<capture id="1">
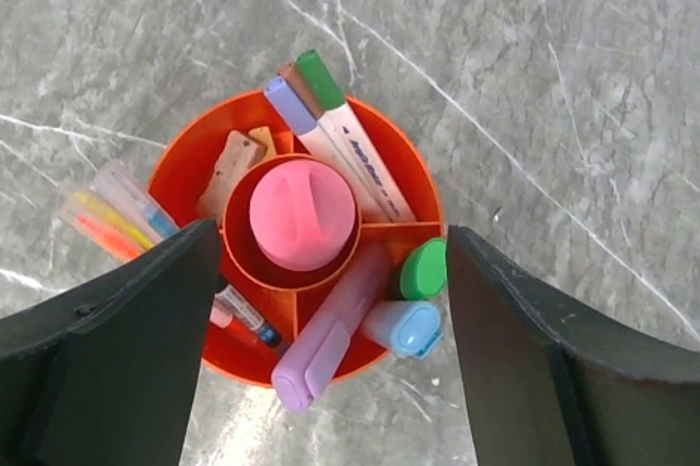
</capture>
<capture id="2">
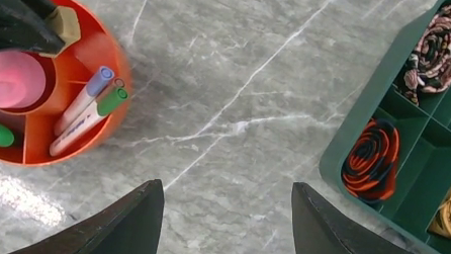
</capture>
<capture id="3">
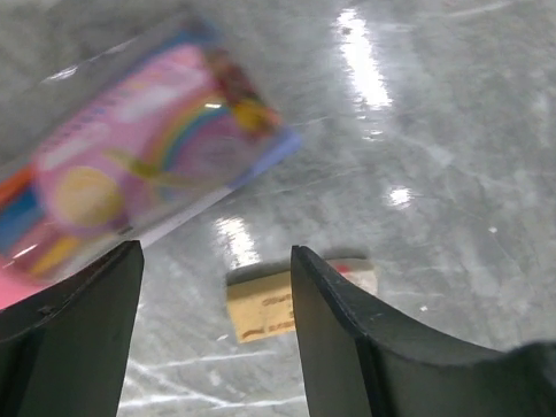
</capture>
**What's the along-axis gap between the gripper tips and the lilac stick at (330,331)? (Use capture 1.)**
3.2 centimeters

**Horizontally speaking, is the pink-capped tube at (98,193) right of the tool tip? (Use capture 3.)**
no

